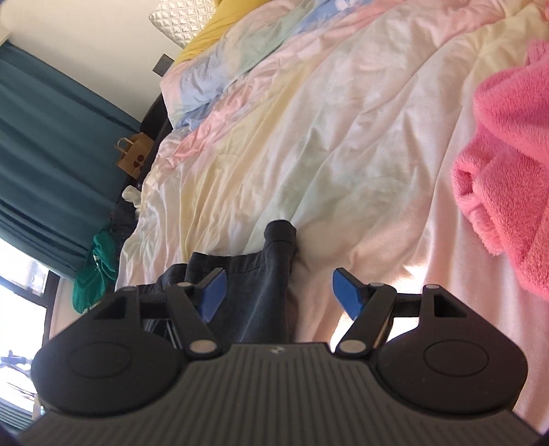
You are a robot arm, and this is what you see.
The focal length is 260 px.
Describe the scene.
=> A tilted view shows a bed covered in pale, pastel-patterned bedding, with a dark grey garment lying on it and a fluffy pink cloth at the right. Dark curtains hang by a window on the left. Black gripper parts fill the bottom of the view.
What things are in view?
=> There is pastel bedding, a dark grey garment, a fluffy pink cloth, a yellow and white cushion or cloth, a green cloth, a brown bag-like item, dark curtains and a black gripper.
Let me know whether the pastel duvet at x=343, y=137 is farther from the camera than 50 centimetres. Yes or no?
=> No
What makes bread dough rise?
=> Yeast.
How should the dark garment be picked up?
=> Pinch a raised fold and lift gently.
